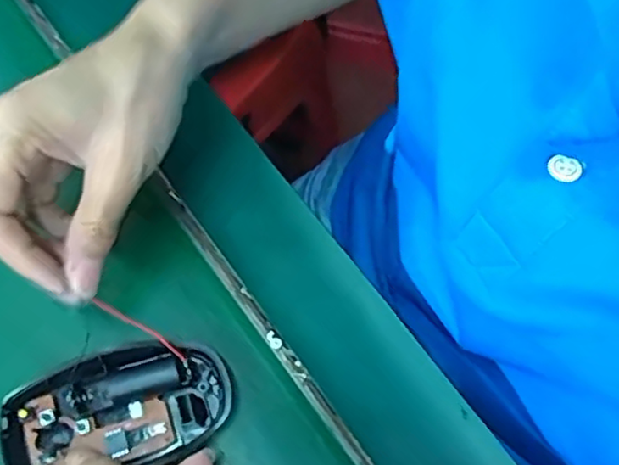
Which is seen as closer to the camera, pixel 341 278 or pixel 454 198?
pixel 454 198

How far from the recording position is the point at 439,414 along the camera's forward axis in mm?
293

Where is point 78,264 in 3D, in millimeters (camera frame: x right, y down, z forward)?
(-100, 14, 274)

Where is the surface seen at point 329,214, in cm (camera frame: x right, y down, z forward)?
(1.4, -1.2, 49.8)

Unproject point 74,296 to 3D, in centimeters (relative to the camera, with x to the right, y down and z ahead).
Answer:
(-10.3, 2.9, 27.8)

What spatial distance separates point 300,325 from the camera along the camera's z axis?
326mm

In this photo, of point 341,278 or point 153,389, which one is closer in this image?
point 153,389

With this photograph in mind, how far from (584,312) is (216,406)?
0.166 meters

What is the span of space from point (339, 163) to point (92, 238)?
290mm

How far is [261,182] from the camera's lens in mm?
346

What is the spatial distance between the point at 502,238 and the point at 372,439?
0.387ft

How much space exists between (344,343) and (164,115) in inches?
5.42

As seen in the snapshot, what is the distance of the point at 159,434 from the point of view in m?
0.286

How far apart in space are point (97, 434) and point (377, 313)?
0.477ft

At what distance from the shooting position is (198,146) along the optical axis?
0.350 metres

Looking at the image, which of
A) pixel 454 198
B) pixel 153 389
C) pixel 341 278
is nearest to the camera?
pixel 454 198

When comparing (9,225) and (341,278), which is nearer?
(9,225)

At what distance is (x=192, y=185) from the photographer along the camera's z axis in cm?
34.8

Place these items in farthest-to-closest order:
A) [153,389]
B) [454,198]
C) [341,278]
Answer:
[341,278] → [153,389] → [454,198]

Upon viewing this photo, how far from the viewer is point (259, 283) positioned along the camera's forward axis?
0.334 metres

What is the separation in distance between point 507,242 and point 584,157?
0.042m

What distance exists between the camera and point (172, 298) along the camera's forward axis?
1.092 ft

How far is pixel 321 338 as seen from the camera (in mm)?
322
